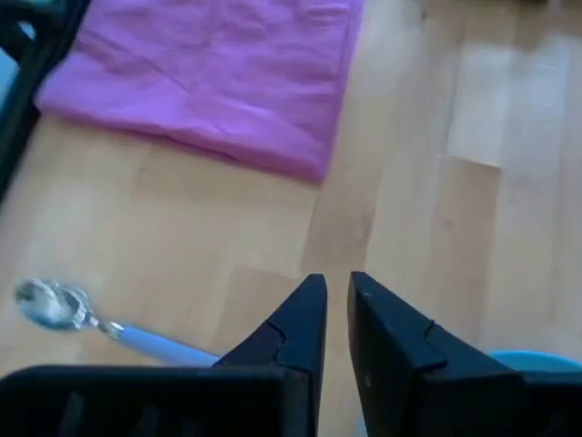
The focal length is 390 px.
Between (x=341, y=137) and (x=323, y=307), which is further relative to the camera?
(x=341, y=137)

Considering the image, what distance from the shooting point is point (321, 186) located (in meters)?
0.317

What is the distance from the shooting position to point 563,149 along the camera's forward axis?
0.319 metres

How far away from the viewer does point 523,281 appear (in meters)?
0.291

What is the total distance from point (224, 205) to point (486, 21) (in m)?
0.292

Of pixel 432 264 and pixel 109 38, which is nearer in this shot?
pixel 432 264

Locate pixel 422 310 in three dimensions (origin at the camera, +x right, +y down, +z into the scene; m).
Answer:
(0.098, 0.068, 0.288)

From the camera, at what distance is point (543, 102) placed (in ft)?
1.087

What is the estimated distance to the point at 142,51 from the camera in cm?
34.6

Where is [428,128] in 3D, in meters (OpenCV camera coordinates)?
(0.116, -0.076, 0.328)

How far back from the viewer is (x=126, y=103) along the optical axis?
32.3 centimetres

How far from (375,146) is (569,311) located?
0.193 meters

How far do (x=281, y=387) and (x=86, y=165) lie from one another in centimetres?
34.3

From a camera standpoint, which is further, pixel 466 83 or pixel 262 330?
pixel 466 83

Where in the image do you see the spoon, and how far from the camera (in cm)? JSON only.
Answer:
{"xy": [92, 318], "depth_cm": 29.2}

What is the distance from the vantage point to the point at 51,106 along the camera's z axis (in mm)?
318

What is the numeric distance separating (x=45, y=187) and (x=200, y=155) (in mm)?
128

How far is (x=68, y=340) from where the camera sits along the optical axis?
0.290 m
